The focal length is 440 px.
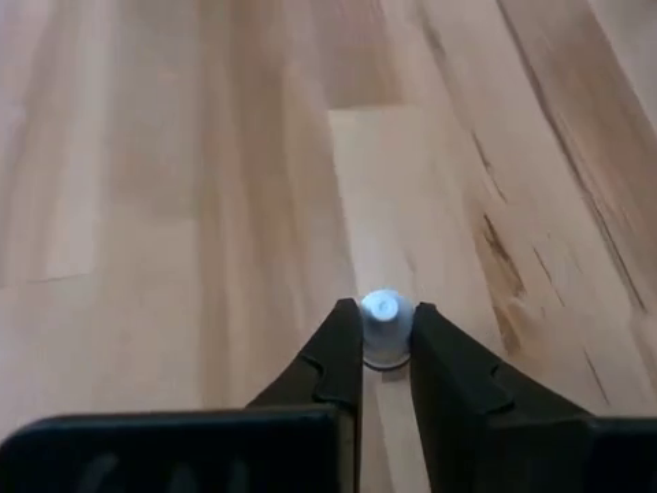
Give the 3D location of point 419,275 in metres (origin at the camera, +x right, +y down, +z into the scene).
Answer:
(0.032, 0.010, 0.152)

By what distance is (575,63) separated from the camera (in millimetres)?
187

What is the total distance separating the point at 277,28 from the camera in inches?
7.79

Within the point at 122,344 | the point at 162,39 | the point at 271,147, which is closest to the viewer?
the point at 122,344

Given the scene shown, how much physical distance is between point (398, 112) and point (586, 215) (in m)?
0.08

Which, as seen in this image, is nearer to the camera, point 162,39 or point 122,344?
point 122,344

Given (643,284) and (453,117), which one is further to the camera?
(453,117)

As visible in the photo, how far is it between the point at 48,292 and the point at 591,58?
23.5 centimetres

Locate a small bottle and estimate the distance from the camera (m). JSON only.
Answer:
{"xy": [382, 326], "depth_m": 0.098}

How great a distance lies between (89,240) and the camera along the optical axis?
0.525ft

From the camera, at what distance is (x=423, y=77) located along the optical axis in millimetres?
185

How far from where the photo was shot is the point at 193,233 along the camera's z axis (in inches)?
6.31

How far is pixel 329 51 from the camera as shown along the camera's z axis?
0.630 feet

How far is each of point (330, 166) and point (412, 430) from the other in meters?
0.10

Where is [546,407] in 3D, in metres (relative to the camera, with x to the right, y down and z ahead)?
(0.030, 0.022, 0.058)

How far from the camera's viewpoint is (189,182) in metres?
0.17

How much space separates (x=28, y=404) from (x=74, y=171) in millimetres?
82

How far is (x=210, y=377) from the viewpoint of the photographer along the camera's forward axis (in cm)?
14.1
